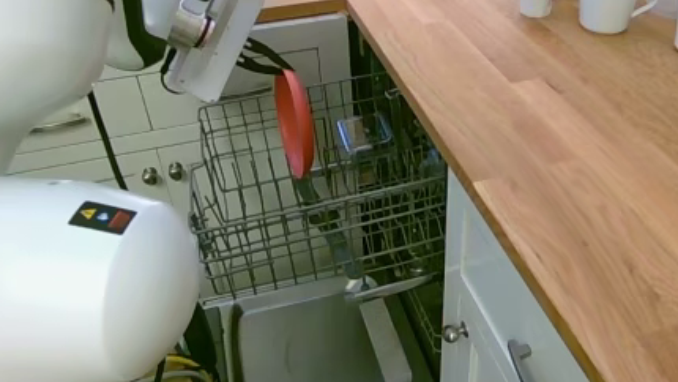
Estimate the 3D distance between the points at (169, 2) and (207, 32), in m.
0.13
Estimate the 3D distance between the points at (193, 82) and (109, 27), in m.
0.24
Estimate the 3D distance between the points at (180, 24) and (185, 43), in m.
0.03
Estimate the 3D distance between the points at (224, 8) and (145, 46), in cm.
20.9
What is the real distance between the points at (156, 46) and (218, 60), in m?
0.18
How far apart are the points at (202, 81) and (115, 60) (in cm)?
19.4
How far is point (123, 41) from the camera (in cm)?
74.8
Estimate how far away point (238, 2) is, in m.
0.96
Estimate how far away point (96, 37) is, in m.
0.75
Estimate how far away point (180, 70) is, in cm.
94.3
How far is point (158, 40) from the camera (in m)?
0.79
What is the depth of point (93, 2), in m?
0.68
